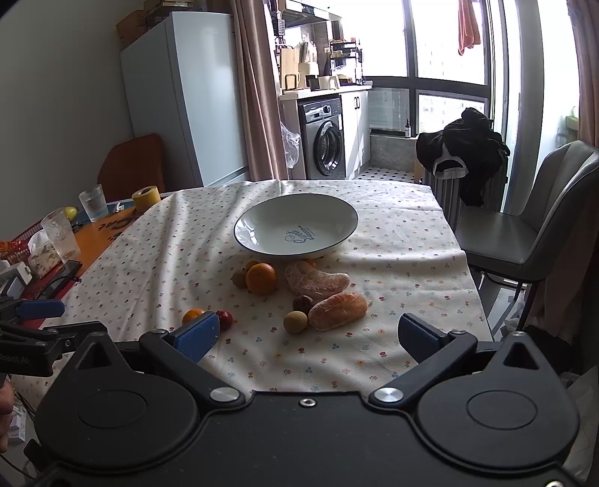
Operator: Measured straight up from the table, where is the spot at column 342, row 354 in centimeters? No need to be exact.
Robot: 0 cm
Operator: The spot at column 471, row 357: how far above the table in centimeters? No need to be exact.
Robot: 18 cm
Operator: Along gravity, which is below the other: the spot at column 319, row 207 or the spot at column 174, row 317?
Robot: the spot at column 174, row 317
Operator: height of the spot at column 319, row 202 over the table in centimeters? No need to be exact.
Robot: 3 cm
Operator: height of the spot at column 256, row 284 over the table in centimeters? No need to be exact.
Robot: 2 cm
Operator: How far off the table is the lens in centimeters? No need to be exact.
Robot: 26 cm
